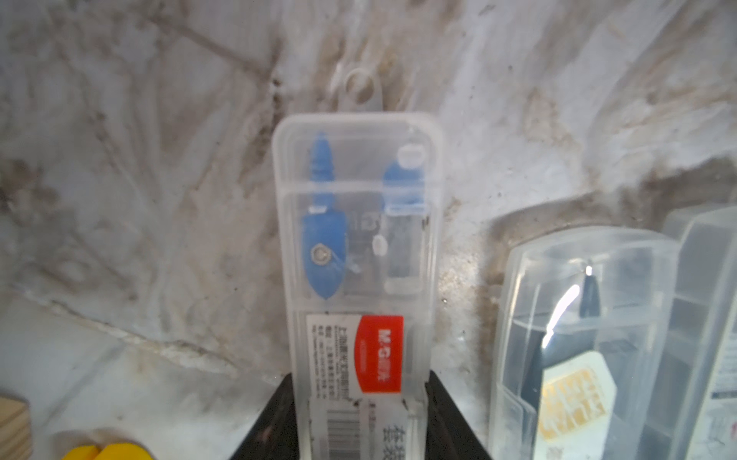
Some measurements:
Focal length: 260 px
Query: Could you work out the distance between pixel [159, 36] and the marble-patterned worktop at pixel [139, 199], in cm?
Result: It comes to 4.4 cm.
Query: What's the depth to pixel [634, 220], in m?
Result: Pixel [634, 220] sits about 0.081 m away.
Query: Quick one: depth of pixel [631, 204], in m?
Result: I'd estimate 0.080 m.
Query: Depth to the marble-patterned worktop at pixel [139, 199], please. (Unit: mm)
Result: I'd estimate 81 mm.
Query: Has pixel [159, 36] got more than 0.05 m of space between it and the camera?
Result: yes
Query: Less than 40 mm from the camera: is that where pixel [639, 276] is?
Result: no
